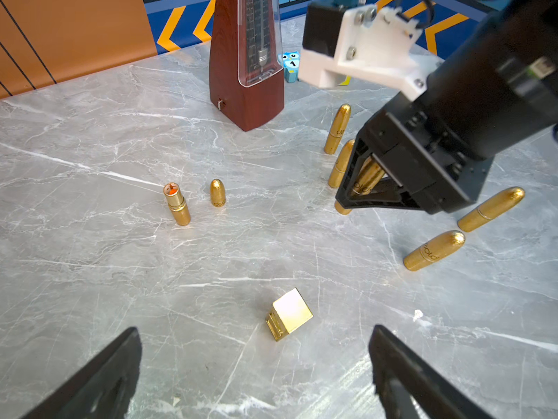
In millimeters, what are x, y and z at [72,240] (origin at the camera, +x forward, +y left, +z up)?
(250, 240, -33)

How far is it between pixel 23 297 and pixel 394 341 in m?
0.329

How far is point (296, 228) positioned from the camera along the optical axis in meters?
0.296

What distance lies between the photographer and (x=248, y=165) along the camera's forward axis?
336 millimetres

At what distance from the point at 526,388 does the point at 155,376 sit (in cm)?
34.3

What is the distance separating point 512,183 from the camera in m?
0.379

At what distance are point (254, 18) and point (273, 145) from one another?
0.151 meters

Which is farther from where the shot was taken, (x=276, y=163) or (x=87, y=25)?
(x=87, y=25)

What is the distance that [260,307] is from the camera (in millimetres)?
245

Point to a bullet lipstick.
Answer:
(341,164)

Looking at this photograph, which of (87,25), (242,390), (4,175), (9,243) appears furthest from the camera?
(87,25)

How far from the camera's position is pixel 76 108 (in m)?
0.352

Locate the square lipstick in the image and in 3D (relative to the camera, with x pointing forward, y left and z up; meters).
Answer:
(290, 314), at (0.176, -0.007, -0.072)

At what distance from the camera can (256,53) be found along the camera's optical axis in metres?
0.310

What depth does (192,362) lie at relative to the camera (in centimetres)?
21.4

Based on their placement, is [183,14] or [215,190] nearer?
[215,190]

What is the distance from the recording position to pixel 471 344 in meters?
0.259

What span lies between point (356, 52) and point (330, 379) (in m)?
0.251

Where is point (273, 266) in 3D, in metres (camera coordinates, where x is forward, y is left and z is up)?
(0.269, 0.008, -0.060)
